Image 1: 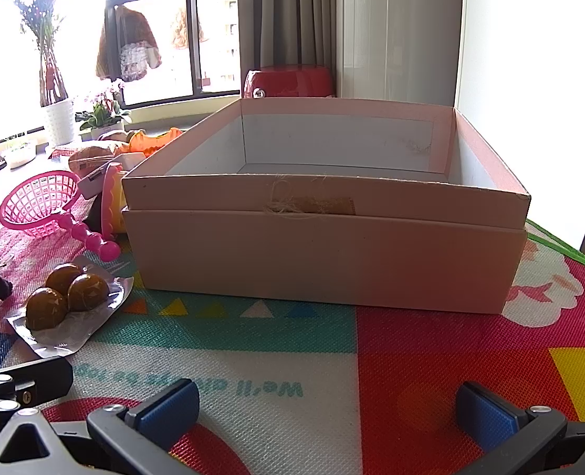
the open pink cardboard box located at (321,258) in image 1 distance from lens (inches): 7.1
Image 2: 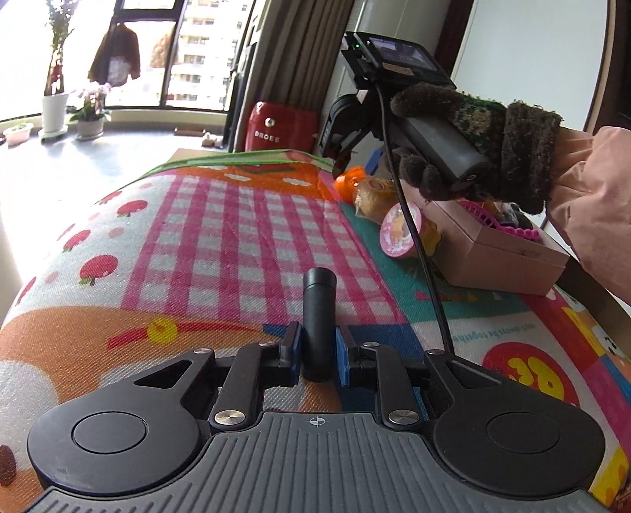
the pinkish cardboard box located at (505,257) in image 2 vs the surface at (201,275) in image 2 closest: surface at (201,275) in image 2
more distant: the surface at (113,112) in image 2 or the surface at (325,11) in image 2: surface at (113,112) in image 2
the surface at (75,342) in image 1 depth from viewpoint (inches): 7.0
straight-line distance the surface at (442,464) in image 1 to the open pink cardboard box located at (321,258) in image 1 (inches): 4.1
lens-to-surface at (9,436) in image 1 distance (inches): 2.3
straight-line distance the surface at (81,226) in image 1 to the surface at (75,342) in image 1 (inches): 4.0
